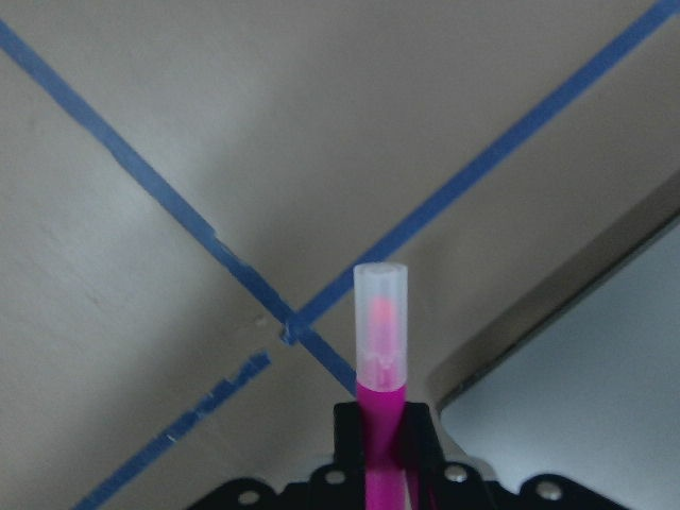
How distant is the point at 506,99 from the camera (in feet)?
0.762

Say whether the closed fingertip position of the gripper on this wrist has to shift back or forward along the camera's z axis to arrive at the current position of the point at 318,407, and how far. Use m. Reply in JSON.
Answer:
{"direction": "forward", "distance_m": 0.100}

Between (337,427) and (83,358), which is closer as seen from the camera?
(337,427)

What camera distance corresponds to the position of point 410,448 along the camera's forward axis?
0.430 feet

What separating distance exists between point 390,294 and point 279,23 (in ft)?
0.491

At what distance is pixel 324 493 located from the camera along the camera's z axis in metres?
0.108

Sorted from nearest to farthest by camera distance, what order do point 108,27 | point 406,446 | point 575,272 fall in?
point 406,446
point 108,27
point 575,272

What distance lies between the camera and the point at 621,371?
250mm

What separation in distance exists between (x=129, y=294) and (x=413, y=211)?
0.488 ft

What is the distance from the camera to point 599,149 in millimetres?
237

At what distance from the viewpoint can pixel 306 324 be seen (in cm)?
25.3

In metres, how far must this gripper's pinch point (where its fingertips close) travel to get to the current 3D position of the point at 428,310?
0.101

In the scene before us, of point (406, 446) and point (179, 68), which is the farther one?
point (179, 68)

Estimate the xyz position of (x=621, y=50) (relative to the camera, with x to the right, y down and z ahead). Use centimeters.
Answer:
(12.9, -9.6, 22.8)

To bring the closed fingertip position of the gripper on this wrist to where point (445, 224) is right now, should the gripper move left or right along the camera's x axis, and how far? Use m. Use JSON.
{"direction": "right", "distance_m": 0.038}

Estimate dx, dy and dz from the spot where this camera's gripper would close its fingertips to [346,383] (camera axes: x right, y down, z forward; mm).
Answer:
(-10, 9, 98)

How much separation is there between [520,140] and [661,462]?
0.609ft

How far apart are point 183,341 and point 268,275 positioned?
0.185 feet

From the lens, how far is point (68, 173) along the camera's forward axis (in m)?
0.238

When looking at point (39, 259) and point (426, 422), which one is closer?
point (426, 422)

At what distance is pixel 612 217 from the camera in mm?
243

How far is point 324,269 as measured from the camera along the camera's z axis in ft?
0.811

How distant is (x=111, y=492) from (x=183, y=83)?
22.0cm

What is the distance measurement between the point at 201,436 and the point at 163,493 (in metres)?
0.041

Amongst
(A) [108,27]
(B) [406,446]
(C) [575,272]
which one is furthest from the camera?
(C) [575,272]

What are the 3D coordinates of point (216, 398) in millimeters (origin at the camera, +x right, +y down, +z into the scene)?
(-67, 75, 259)

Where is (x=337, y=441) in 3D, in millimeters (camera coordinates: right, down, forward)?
(-1, 49, 130)
